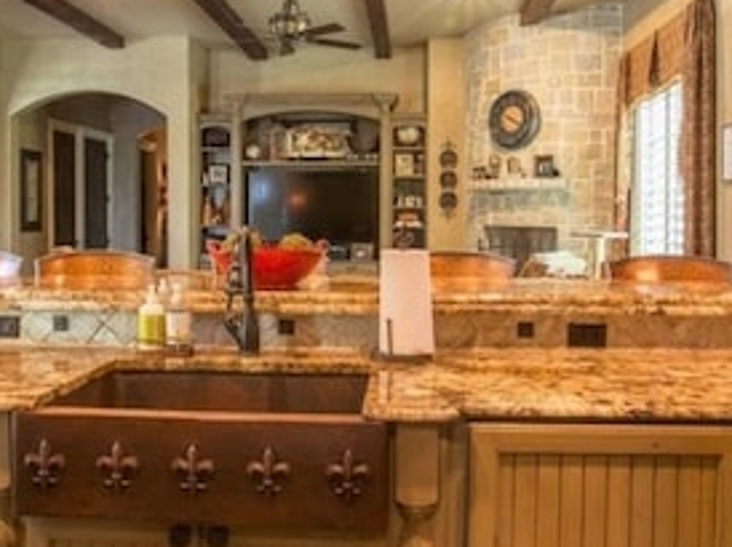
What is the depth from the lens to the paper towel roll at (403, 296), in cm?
209.4
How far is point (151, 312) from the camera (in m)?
2.209
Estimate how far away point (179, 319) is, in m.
2.199
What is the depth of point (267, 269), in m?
2.377
